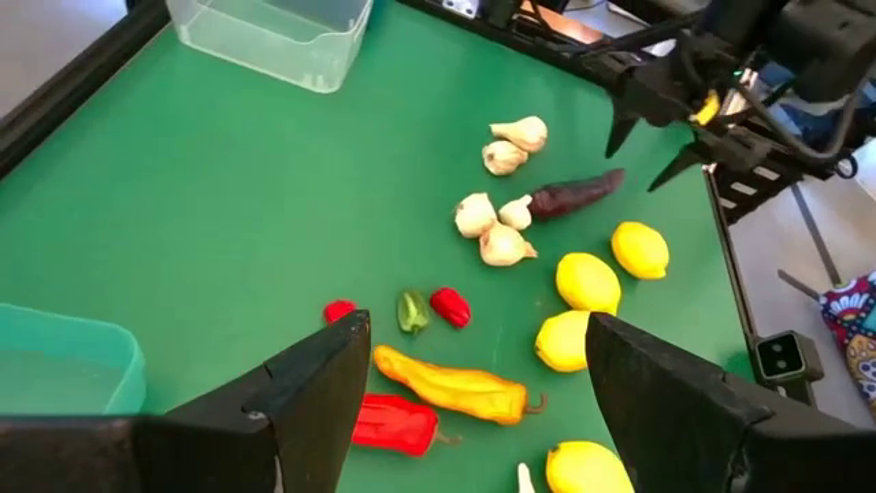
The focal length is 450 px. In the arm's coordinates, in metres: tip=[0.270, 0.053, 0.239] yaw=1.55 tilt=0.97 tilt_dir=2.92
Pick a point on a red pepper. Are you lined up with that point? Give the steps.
Red pepper: at (448, 303)
Spot straight below the gripper: (358, 471)
Gap right in the image ≈ 0.062 m
Gap up in the image ≈ 0.132 m
Image right, in the arm's axes = (cos(yaw), sin(yaw)) = (cos(1.55), sin(1.55)) = (0.021, 1.000)
Image up, in the arm's axes = (-sin(yaw), cos(yaw)) = (-1.000, 0.021)
Move = gap right × image right + gap up × image up = 0.062 × (0.021, 1.000) + 0.132 × (-1.000, 0.021) = (-0.131, 0.065) m
Target = tip + move = (0.270, 0.053) + (-0.131, 0.065) = (0.139, 0.118) m
Distance to move = √((-0.131)² + 0.065²) = 0.146 m
Lined up (within 0.02 m)? 0.146 ≥ 0.02, so no
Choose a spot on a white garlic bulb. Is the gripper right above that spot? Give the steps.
White garlic bulb: at (503, 155)
Spot straight below the gripper: (358, 471)
Gap right in the image ≈ 0.124 m
Gap up in the image ≈ 0.322 m
Image right, in the arm's axes = (cos(yaw), sin(yaw)) = (cos(1.55), sin(1.55)) = (0.021, 1.000)
Image up, in the arm's axes = (-sin(yaw), cos(yaw)) = (-1.000, 0.021)
Move = gap right × image right + gap up × image up = 0.124 × (0.021, 1.000) + 0.322 × (-1.000, 0.021) = (-0.319, 0.131) m
Target = tip + move = (0.270, 0.053) + (-0.319, 0.131) = (-0.049, 0.184) m
Distance to move = √((-0.319)² + 0.131²) = 0.345 m
Lined up (within 0.02 m)? 0.345 ≥ 0.02, so no
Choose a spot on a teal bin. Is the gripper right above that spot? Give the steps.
Teal bin: at (71, 358)
Spot straight below the gripper: (358, 471)
Gap right in the image ≈ -0.193 m
Gap up in the image ≈ 0.056 m
Image right, in the arm's axes = (cos(yaw), sin(yaw)) = (cos(1.55), sin(1.55)) = (0.021, 1.000)
Image up, in the arm's axes = (-sin(yaw), cos(yaw)) = (-1.000, 0.021)
Move = gap right × image right + gap up × image up = -0.193 × (0.021, 1.000) + 0.056 × (-1.000, 0.021) = (-0.060, -0.192) m
Target = tip + move = (0.270, 0.053) + (-0.060, -0.192) = (0.210, -0.139) m
Distance to move = √((-0.060)² + (-0.192)²) = 0.201 m
Lined up (within 0.02 m)? 0.201 ≥ 0.02, so no
